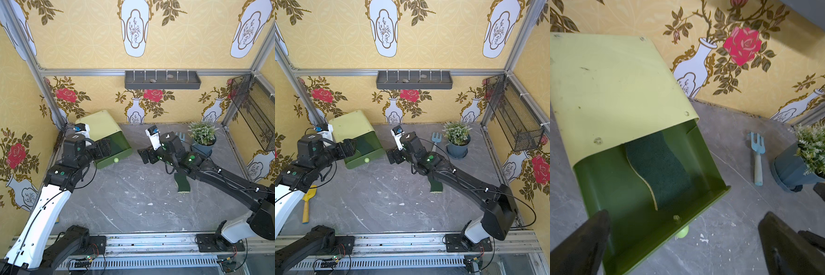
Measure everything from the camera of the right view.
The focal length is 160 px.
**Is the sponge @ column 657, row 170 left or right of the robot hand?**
left

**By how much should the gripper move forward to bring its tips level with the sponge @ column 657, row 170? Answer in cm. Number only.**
13.1

